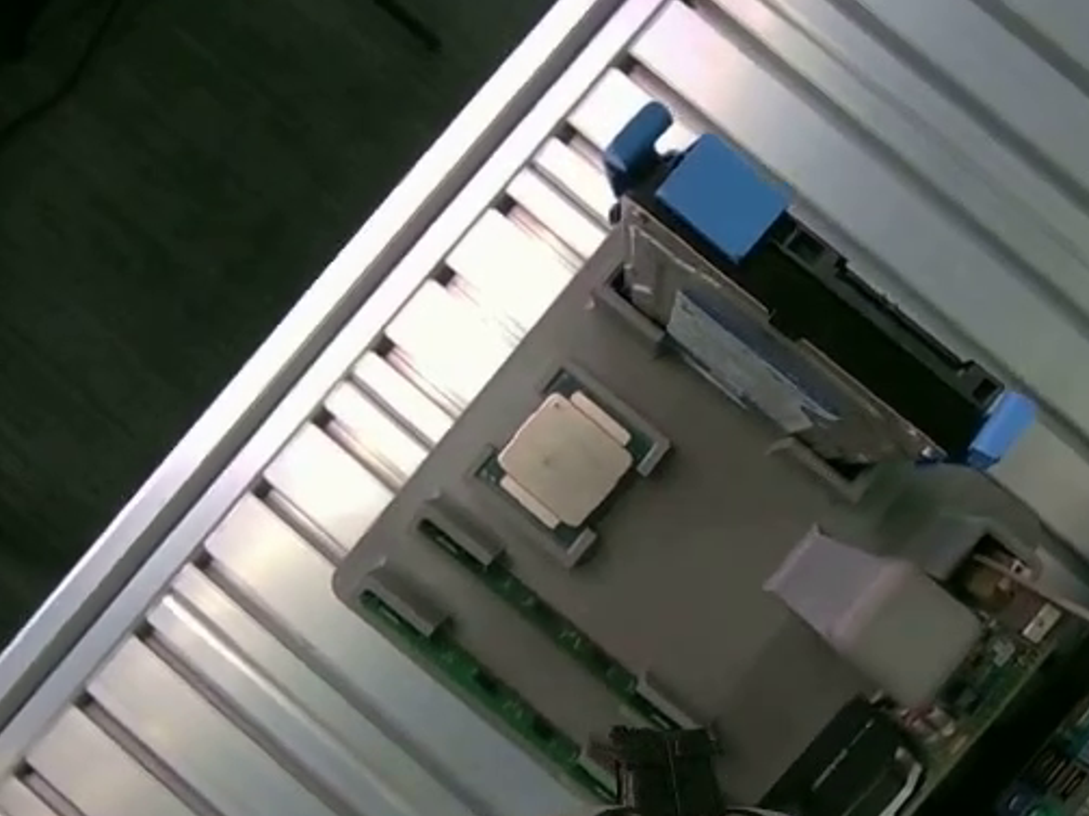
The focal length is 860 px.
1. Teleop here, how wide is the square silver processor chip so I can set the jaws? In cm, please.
4.4
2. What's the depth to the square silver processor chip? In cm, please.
33.8
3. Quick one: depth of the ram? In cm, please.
33.9
